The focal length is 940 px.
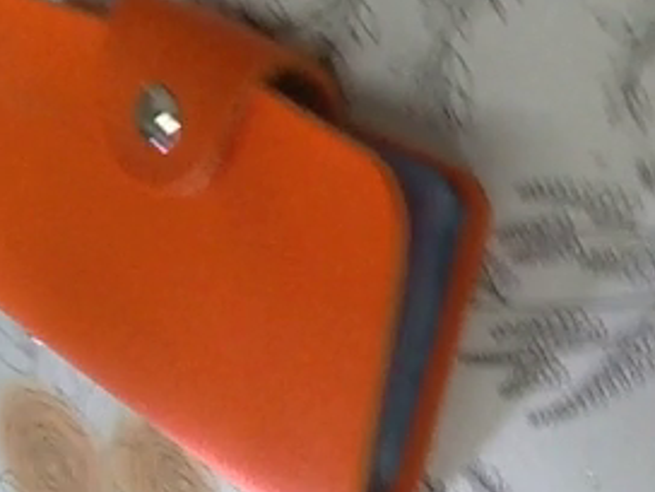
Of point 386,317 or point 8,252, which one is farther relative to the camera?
point 8,252

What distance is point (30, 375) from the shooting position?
0.744 feet

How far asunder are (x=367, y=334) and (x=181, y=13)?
0.059m

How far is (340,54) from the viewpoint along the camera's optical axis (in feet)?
0.479

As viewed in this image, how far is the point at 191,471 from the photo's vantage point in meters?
0.198

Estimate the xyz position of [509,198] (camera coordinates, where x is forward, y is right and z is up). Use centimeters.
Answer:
(13.4, 2.6, 0.7)

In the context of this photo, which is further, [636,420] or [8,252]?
[8,252]

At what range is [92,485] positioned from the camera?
223 mm

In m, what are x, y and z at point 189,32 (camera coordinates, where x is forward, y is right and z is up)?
(0.145, -0.021, 0.033)

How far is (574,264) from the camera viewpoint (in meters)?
0.130

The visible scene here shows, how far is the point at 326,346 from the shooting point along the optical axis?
138 millimetres

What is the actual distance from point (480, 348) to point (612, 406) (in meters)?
0.022

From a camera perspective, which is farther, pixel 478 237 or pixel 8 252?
pixel 8 252

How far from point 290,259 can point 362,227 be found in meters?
0.016

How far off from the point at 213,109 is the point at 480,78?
4.0 centimetres

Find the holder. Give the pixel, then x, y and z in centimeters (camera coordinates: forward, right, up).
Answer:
[191,271], at (15.4, -2.1, -0.4)

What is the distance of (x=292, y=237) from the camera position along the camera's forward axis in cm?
13.7

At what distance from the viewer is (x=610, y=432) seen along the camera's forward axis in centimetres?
13.3
